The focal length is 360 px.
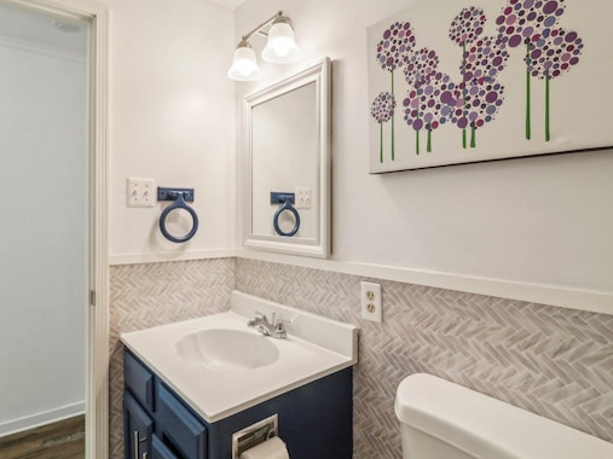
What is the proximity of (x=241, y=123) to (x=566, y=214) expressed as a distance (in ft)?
4.34

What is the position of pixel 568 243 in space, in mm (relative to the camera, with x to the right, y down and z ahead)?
(544, 30, 798)

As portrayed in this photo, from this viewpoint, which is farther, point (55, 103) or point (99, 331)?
point (55, 103)

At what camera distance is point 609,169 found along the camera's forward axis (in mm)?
752

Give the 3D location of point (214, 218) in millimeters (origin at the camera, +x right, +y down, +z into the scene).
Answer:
(-439, -54, 1675)

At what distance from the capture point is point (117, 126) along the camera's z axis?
4.56 ft

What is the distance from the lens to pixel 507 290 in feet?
2.87

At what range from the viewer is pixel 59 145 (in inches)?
83.1

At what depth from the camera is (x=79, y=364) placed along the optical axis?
2.21m

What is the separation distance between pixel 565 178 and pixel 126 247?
4.67 ft

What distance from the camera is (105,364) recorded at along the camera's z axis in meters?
1.36

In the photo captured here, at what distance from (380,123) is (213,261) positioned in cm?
98

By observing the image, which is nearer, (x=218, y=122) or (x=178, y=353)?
(x=178, y=353)

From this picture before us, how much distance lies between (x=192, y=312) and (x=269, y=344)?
465 millimetres

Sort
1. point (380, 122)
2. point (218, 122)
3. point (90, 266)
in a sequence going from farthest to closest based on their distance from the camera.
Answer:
1. point (218, 122)
2. point (90, 266)
3. point (380, 122)

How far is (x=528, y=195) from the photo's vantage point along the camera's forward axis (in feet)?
2.79

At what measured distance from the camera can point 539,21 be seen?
81cm

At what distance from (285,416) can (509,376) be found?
567mm

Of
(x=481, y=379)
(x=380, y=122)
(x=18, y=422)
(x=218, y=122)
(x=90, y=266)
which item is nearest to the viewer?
(x=481, y=379)

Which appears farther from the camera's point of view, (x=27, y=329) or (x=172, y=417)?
(x=27, y=329)

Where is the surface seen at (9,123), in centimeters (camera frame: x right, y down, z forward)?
(-171, -61, 195)

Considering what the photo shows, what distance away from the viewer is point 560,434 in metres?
0.77

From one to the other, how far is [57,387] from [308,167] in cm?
213
